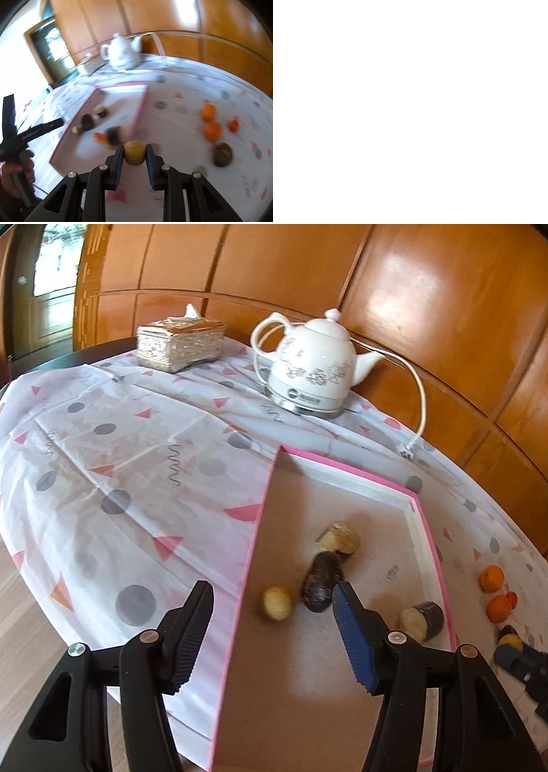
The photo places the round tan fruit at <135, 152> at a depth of 0.106 m.
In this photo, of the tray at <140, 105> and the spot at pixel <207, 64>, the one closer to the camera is the tray at <140, 105>.
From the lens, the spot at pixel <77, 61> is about 1.113 m away.
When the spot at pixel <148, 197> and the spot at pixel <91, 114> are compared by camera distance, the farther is the spot at pixel <91, 114>.
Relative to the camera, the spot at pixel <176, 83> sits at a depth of 0.297 m.
